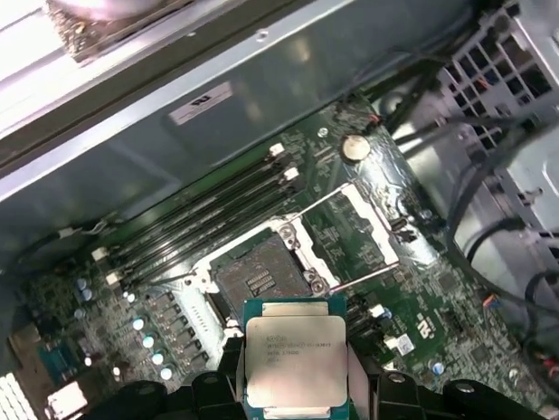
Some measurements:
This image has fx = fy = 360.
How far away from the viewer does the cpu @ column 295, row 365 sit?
151 mm
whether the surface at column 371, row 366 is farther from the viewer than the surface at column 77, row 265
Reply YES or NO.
NO
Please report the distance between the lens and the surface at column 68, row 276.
266 mm
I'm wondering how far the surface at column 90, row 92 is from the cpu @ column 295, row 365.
132 mm
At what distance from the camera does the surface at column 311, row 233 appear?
273 mm
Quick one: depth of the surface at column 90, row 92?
124 mm
